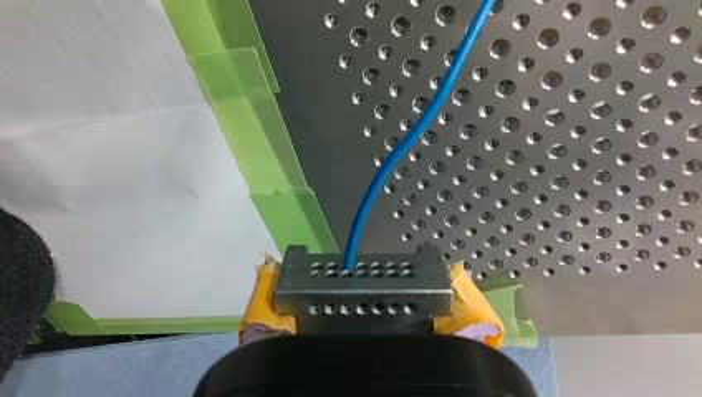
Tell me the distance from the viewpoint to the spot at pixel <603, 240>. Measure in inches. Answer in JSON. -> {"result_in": 11.3}
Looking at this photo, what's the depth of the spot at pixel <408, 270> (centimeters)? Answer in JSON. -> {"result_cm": 12.1}
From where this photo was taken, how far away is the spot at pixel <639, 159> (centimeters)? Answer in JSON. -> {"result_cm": 24.7}
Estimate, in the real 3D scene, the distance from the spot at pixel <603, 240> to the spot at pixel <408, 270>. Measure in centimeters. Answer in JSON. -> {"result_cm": 21.1}
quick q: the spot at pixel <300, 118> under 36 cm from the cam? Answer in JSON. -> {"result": true}
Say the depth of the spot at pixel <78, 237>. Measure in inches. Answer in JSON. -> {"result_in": 15.7}
